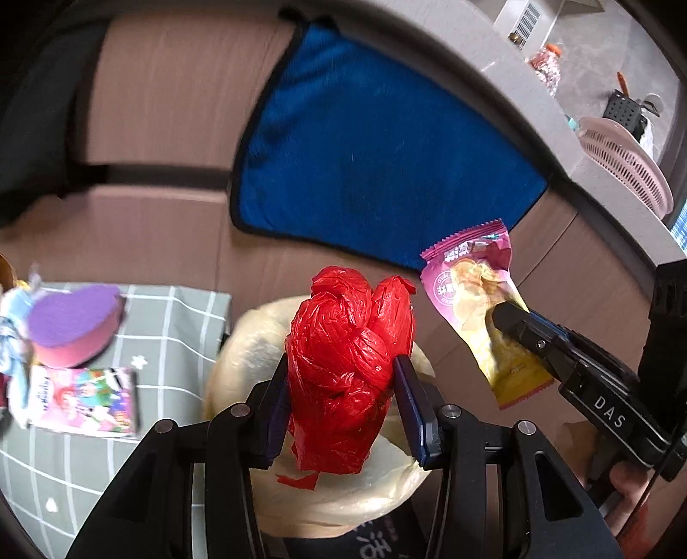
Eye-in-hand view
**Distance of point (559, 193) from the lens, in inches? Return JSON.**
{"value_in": 11.0}

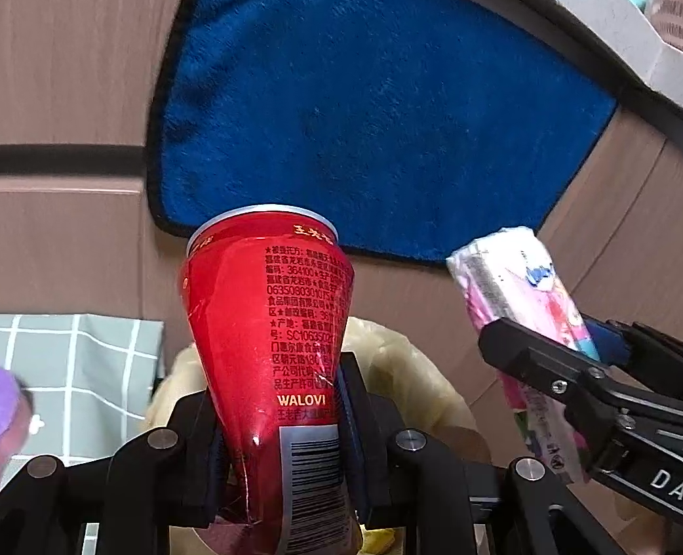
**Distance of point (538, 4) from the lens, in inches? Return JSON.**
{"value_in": 8.1}

